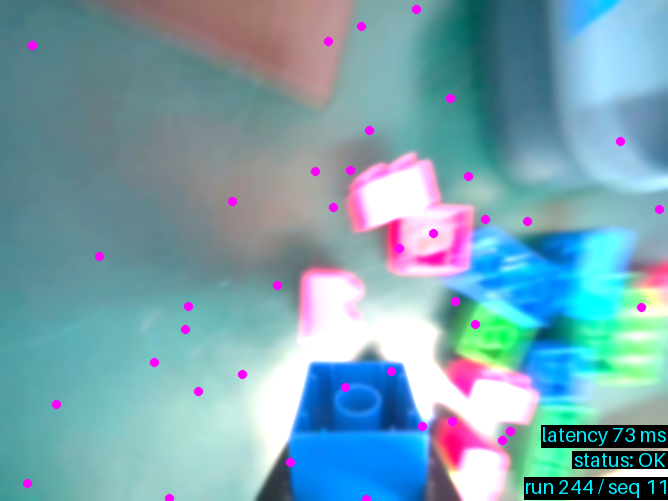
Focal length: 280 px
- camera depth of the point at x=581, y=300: 15.7 cm
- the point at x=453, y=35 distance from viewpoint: 16.7 cm
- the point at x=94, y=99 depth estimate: 15.0 cm
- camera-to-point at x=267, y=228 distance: 16.2 cm
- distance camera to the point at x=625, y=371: 17.7 cm
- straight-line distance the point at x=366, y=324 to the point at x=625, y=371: 18.9 cm
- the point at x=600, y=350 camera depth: 17.3 cm
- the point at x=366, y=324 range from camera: 17.2 cm
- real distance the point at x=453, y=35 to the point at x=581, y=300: 16.7 cm
